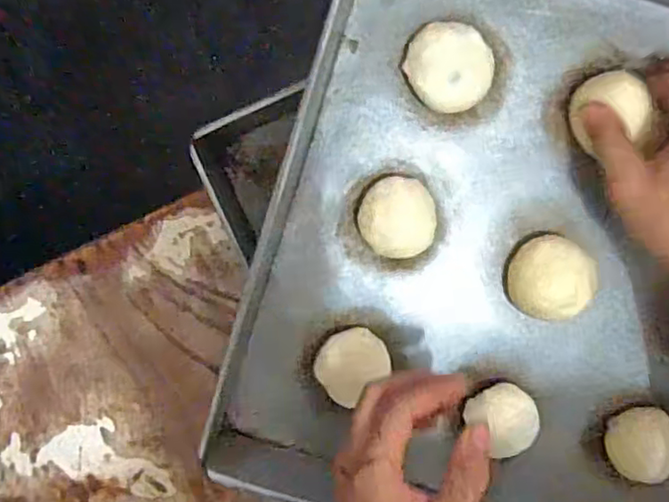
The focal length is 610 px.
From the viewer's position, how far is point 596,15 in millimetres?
439

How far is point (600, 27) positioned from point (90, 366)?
19.17 inches

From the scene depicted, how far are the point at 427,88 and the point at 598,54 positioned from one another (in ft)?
0.425

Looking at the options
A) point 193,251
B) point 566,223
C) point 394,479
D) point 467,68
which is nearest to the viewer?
point 394,479

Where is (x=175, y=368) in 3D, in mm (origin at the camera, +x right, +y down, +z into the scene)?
(-137, 101, 529)

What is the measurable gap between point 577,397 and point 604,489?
0.079 metres

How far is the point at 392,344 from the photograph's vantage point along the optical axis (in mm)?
469

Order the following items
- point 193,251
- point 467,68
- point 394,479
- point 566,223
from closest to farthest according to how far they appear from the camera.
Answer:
point 394,479 < point 467,68 < point 566,223 < point 193,251

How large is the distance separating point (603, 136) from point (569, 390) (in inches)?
8.18

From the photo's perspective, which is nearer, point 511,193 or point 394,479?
point 394,479

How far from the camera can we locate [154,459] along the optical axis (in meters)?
0.541

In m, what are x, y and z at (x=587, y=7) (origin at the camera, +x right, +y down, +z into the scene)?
(0.180, -0.173, 0.437)

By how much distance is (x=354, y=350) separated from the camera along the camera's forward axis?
445 millimetres

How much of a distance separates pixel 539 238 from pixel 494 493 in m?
0.216

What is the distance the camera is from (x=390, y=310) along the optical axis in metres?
0.466

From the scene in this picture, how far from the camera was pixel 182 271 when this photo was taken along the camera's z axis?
0.520 meters

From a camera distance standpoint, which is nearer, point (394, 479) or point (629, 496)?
point (394, 479)

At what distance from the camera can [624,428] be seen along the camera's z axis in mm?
468

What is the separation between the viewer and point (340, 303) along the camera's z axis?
46.5cm

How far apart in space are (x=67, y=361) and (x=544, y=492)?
41.6 centimetres

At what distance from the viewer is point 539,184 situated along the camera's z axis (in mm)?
458

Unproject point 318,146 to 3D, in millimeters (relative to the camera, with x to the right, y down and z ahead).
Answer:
(-12, -76, 447)
